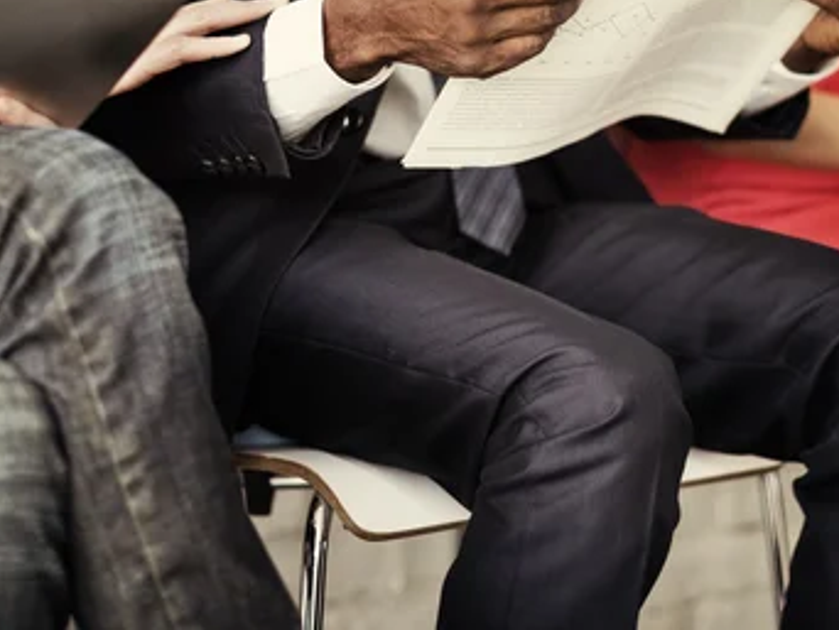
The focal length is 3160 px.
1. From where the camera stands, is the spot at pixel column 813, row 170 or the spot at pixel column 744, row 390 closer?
The spot at pixel column 744, row 390.
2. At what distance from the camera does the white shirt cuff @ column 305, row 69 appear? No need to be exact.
Roughly 2.3 meters.
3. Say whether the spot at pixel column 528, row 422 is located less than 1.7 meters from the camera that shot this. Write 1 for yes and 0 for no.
0
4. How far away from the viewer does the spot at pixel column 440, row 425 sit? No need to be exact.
Roughly 2.3 meters.
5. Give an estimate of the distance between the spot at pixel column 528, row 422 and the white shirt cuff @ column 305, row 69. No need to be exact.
Roughly 0.3 meters.
